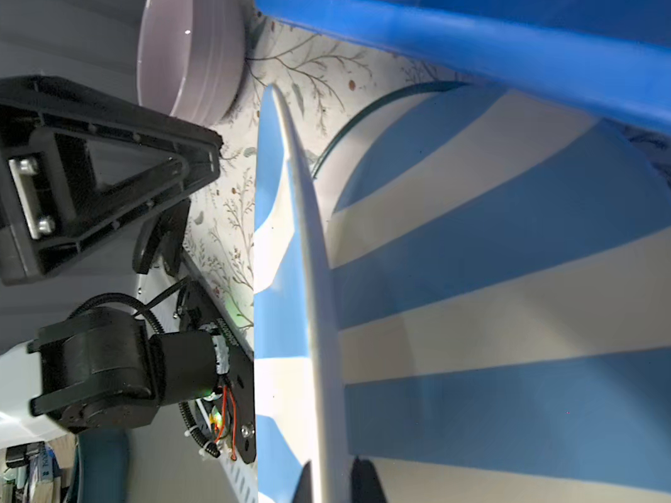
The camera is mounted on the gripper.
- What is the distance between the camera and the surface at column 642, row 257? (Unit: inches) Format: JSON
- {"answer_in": 4.7}
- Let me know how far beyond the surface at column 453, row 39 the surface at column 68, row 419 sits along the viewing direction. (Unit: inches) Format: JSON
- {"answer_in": 8.6}
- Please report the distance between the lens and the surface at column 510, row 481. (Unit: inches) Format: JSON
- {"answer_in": 6.1}
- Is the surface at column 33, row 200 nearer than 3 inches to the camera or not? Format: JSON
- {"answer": false}
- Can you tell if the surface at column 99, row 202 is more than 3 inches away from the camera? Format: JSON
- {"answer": true}
